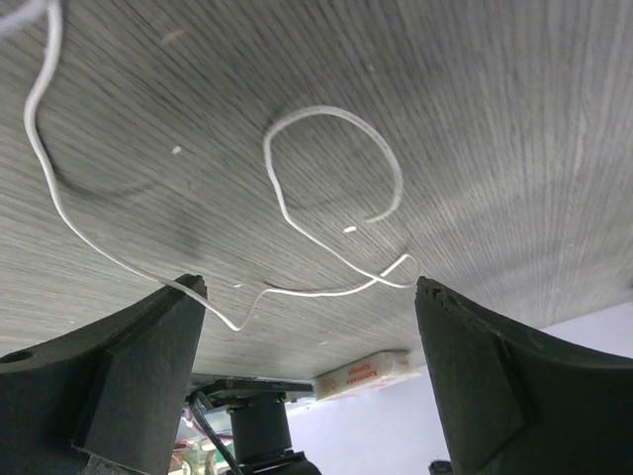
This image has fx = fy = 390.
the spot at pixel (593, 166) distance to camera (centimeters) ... 16.2
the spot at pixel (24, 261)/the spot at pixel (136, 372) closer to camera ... spot at pixel (136, 372)
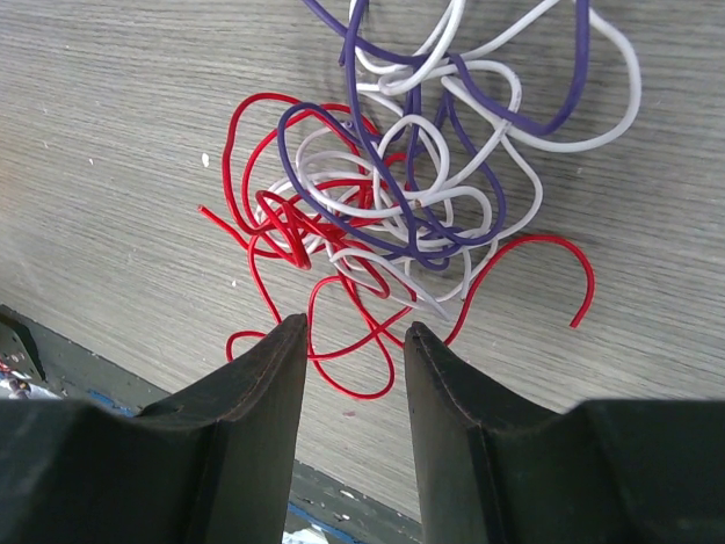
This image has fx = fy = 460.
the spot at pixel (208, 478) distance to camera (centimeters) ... 5.6
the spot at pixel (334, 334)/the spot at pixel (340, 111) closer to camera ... spot at pixel (340, 111)
